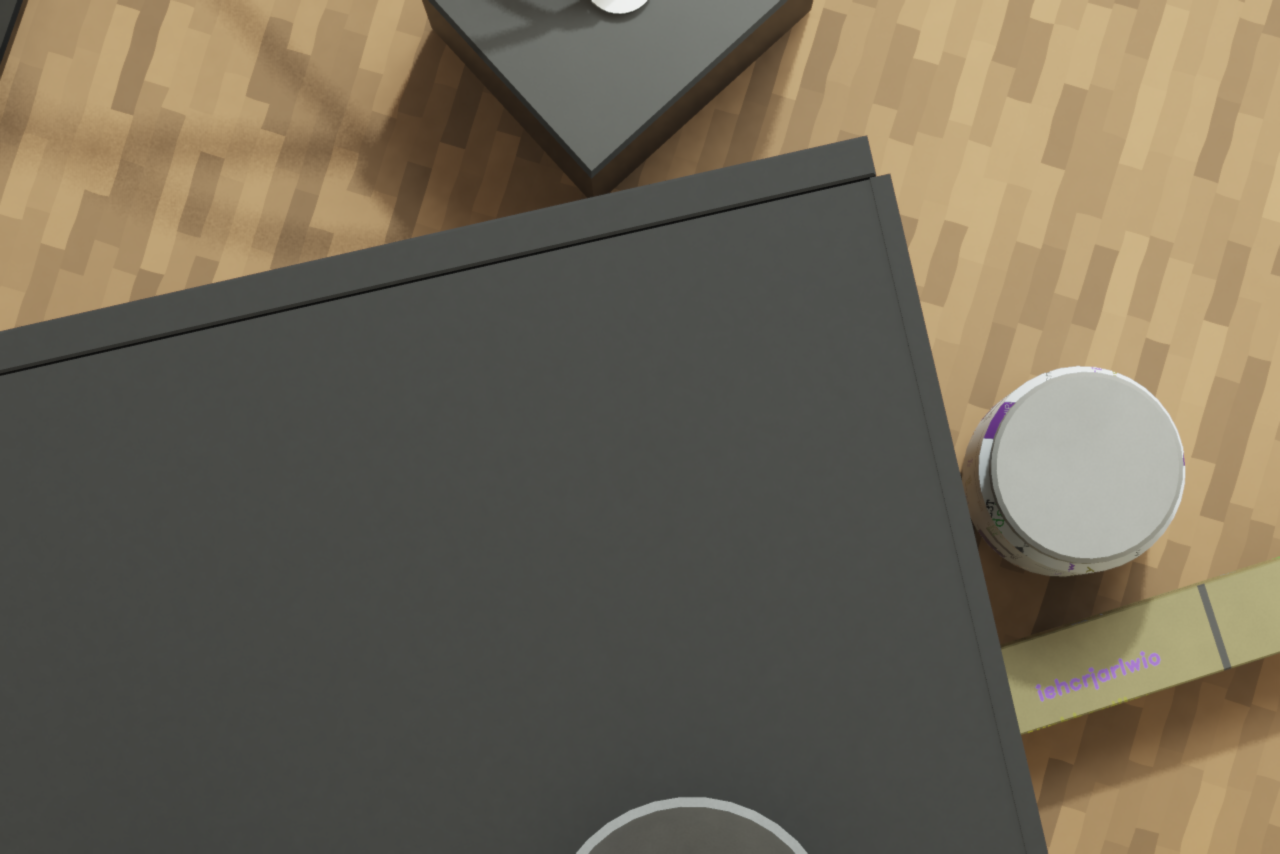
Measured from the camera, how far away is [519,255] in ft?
4.047

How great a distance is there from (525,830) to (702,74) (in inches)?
15.26

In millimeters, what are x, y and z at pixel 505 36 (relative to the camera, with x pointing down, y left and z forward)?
(-158, 55, 1484)

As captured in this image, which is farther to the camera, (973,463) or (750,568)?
(973,463)

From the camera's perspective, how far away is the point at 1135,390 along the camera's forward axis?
57.69 inches

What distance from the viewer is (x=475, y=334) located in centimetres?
123.1

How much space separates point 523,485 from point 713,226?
108 mm

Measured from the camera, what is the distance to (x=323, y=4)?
1583 millimetres

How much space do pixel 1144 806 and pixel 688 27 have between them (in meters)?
0.386

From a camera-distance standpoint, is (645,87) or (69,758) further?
(645,87)

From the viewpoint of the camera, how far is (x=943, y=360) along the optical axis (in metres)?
1.573

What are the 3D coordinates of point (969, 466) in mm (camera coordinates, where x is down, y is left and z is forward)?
(17, -138, 1530)

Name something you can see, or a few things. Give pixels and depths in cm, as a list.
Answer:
- jar [1074,472]: 146.4 cm

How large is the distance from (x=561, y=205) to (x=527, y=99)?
0.256 metres

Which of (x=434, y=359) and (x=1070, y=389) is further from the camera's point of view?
(x=1070, y=389)

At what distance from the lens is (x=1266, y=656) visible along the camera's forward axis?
4.988 feet

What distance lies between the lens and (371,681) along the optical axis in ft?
4.016

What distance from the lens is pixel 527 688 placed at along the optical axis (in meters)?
1.224
